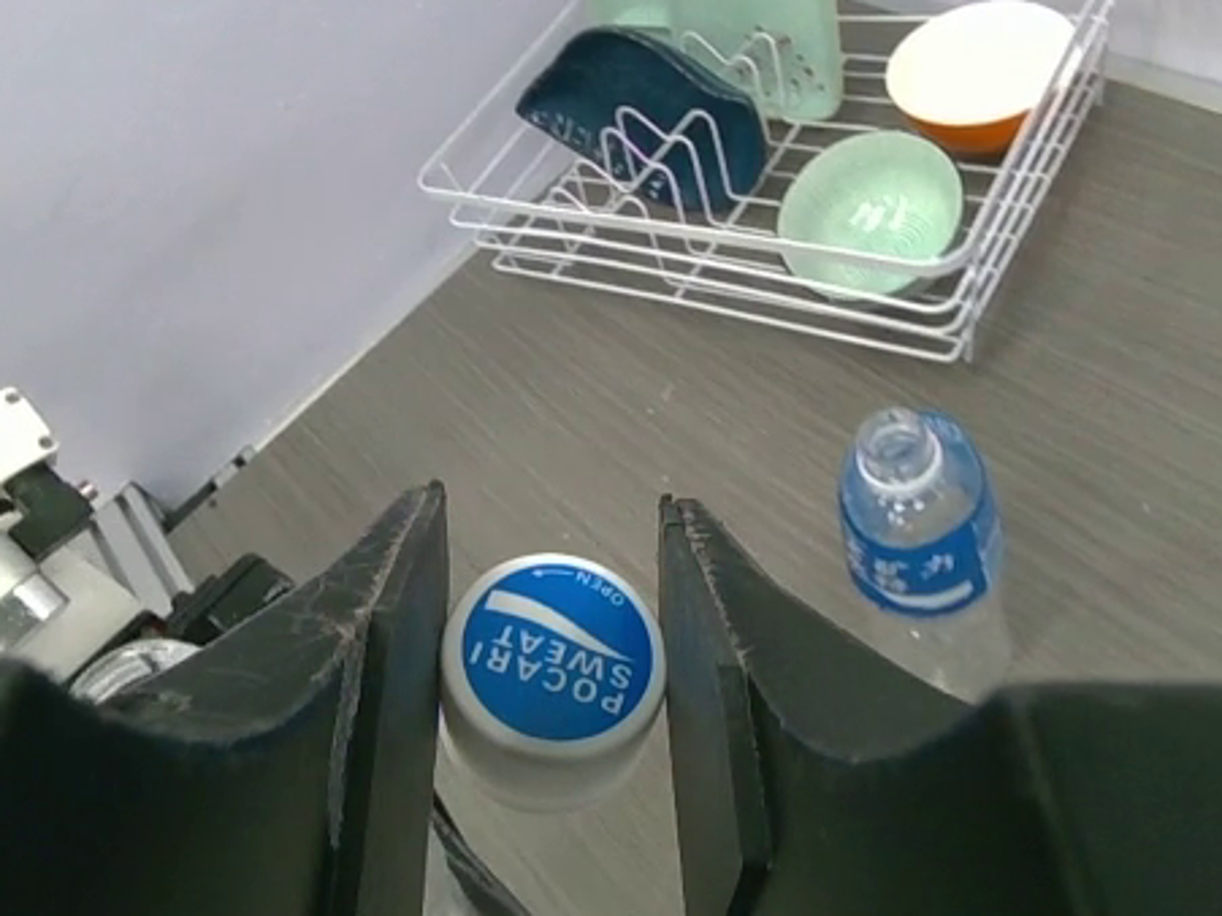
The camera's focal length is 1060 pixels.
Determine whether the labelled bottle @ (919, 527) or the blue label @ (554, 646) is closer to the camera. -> the blue label
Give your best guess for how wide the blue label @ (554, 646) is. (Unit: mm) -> 23 millimetres
